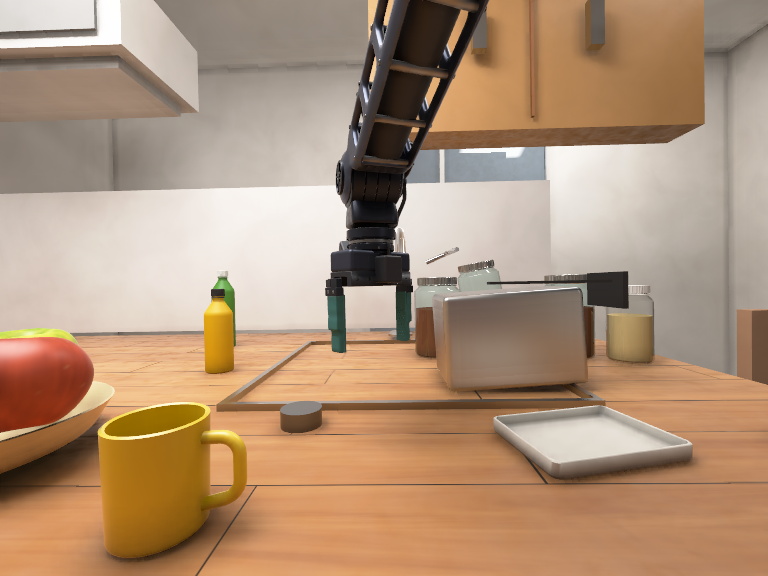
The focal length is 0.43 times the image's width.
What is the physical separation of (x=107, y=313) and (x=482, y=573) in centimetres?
176.0

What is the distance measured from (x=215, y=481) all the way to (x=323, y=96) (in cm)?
273.3

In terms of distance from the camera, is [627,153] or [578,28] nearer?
[578,28]

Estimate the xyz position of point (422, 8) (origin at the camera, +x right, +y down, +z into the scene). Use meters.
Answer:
(0.031, -0.227, 0.281)

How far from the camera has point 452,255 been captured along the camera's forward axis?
4.735 feet

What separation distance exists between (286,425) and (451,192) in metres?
1.197

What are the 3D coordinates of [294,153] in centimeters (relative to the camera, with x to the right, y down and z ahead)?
(-66.2, -99.4, 256.5)

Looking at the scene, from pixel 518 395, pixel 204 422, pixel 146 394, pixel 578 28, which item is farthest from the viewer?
pixel 578 28

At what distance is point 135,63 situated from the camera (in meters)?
1.165

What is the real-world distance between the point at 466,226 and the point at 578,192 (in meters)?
1.582

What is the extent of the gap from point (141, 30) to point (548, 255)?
5.514 ft

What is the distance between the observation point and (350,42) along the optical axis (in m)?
2.317

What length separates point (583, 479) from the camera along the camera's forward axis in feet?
1.171

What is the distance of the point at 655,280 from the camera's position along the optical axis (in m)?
2.515

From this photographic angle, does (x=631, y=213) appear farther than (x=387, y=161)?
Yes

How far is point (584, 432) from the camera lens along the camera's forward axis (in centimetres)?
45.8

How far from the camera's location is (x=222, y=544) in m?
0.276

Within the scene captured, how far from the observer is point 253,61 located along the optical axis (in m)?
2.494

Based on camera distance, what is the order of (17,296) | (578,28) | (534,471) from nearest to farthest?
(534,471) < (578,28) < (17,296)

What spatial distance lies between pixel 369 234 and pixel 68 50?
135.1 cm

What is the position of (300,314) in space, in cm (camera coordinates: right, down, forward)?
(-35.2, 11.2, 146.1)

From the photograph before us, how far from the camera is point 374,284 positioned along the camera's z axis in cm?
46.4

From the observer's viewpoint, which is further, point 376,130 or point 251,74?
point 251,74
